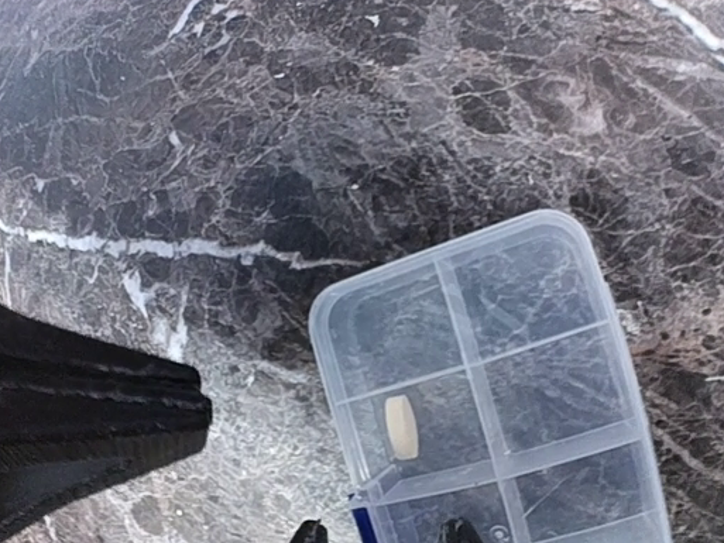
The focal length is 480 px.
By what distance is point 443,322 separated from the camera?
0.390 ft

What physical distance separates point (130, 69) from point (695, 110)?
0.207 m

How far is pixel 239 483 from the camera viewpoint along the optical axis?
5.35 inches

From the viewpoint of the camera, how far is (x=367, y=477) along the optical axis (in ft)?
0.383

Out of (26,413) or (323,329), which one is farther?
(323,329)

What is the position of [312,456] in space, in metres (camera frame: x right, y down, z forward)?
(-0.014, 0.051, 0.128)

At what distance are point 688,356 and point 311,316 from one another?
98 millimetres

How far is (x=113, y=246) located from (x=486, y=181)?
0.136 metres

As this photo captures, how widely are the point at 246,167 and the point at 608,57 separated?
11.3cm

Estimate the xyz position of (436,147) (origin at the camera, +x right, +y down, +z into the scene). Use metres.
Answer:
(0.020, -0.033, 0.126)

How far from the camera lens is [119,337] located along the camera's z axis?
16.2 cm

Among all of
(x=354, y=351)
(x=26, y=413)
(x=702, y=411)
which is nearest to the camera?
(x=26, y=413)

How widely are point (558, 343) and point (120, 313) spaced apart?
14.6cm

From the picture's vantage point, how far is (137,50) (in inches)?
7.16

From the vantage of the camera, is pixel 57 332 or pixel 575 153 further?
pixel 575 153

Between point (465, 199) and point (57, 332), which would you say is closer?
point (57, 332)

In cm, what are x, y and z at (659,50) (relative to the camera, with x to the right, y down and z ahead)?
(8.0, -6.2, 10.6)

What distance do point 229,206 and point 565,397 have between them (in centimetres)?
11.2

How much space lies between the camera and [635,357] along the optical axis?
101 millimetres

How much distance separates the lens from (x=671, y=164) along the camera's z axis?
103 millimetres

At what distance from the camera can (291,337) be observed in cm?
13.5

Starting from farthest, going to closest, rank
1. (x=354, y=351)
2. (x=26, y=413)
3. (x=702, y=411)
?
(x=354, y=351)
(x=702, y=411)
(x=26, y=413)

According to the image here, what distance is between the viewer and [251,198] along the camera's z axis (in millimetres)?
146
